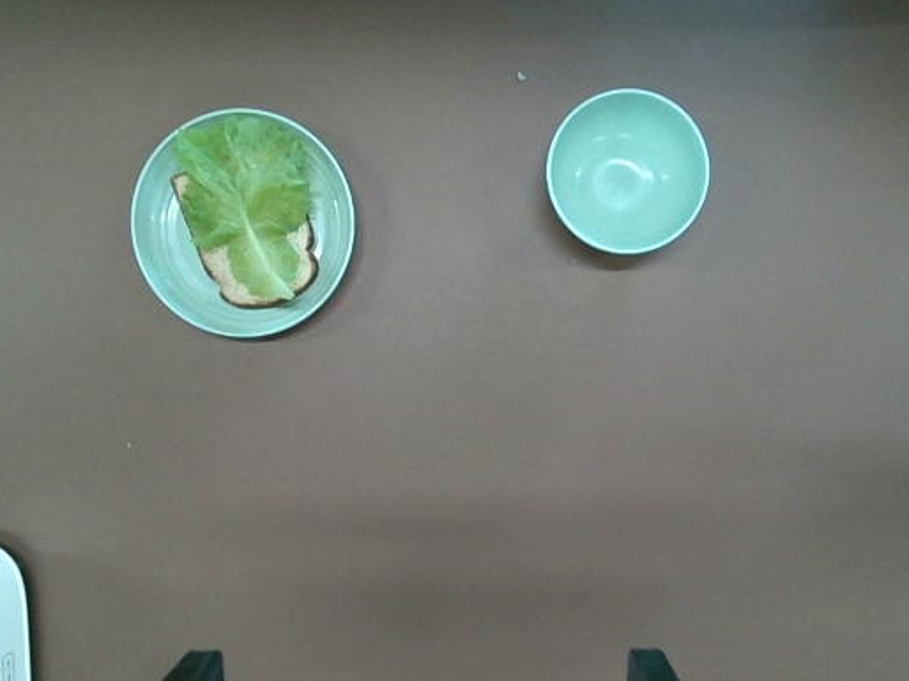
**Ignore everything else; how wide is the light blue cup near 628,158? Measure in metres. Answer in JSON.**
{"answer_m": 0.134}

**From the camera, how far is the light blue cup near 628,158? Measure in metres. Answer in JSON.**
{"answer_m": 0.600}

